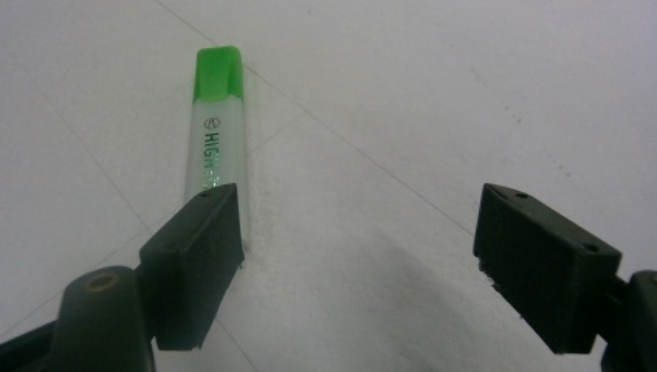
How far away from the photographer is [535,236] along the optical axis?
7.4cm

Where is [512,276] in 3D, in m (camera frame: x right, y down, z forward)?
(0.045, 0.022, 0.083)

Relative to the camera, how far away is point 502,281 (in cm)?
8.6

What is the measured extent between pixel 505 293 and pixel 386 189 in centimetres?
7.5

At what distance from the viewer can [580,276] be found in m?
0.07

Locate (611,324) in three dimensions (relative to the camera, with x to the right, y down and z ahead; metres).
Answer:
(0.055, 0.027, 0.065)

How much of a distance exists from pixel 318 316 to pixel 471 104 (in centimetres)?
13.4

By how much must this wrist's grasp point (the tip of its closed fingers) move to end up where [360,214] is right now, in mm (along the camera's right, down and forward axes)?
(5, 6, 35)

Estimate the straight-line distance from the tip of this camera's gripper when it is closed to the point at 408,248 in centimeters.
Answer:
4.1

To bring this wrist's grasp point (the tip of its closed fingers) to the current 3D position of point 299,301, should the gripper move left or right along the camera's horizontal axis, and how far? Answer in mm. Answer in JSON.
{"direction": "left", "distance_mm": 20}

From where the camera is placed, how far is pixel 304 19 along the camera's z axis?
0.716 feet

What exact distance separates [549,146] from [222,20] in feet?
0.68

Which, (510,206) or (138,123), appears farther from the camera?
(138,123)

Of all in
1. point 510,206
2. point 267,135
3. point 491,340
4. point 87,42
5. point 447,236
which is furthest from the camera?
point 87,42

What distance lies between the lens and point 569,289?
66 mm

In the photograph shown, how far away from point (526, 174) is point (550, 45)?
10.2 cm

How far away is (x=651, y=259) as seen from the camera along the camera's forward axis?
13.7cm

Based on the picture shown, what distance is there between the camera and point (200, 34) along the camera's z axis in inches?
8.31

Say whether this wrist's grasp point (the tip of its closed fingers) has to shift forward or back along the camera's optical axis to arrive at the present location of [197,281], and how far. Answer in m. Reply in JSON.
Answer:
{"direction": "back", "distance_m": 0.042}

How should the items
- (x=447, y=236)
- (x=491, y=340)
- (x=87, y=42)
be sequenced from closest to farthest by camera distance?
(x=491, y=340)
(x=447, y=236)
(x=87, y=42)

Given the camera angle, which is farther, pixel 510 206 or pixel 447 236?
pixel 447 236

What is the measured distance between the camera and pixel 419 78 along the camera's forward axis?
19.0 centimetres

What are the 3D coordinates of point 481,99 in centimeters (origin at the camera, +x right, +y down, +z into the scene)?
(8.3, -4.6, 18.1)

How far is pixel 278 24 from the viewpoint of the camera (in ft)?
0.71

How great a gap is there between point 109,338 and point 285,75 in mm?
166

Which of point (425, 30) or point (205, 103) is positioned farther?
point (425, 30)

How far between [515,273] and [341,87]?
0.14 m
